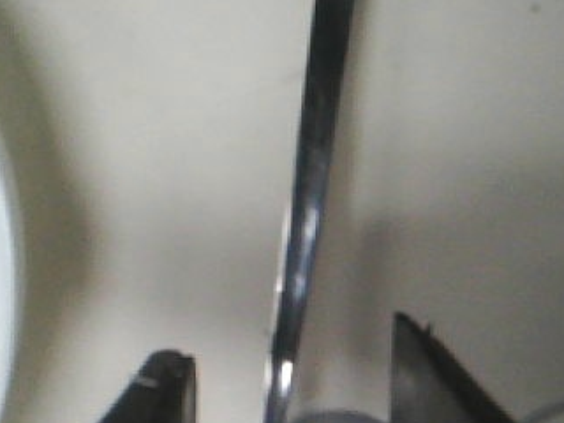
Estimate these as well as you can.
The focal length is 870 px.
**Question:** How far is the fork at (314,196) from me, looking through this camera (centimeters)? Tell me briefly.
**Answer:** From the viewpoint of this photo, the fork at (314,196) is 16.4 centimeters away.

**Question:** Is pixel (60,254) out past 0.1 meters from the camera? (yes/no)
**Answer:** Yes

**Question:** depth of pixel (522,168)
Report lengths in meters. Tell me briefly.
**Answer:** The estimated depth of pixel (522,168) from the camera is 0.158 meters.

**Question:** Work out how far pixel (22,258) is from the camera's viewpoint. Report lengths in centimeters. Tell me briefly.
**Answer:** In this image, the depth of pixel (22,258) is roughly 16.5 centimeters.

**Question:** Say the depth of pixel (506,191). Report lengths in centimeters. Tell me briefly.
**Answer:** Pixel (506,191) is at a depth of 15.9 centimeters.

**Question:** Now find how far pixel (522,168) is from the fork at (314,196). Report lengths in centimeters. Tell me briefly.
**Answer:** Taking depth into account, the fork at (314,196) and pixel (522,168) are 3.8 centimeters apart.

